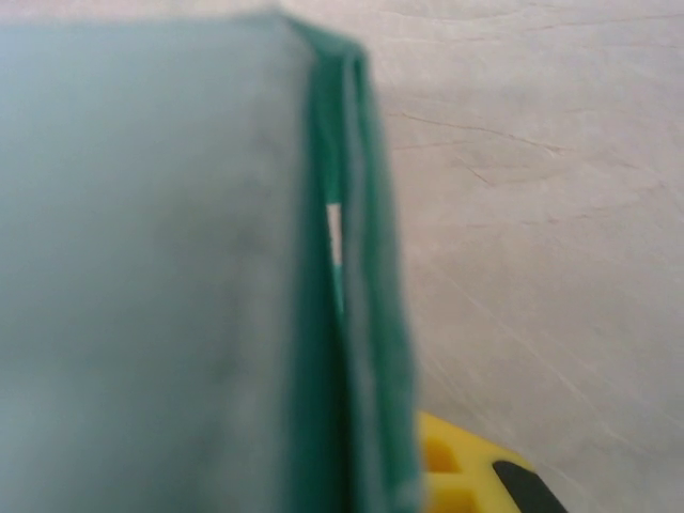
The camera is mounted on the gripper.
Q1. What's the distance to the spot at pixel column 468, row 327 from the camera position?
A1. 0.111 metres

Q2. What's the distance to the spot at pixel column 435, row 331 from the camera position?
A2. 0.112 metres

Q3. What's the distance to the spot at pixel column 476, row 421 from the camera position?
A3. 0.103 metres

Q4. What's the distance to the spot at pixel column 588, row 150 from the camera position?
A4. 0.122 metres

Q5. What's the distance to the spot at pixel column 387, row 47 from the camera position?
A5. 0.148 metres

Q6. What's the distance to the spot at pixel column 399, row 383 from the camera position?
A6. 0.109 metres

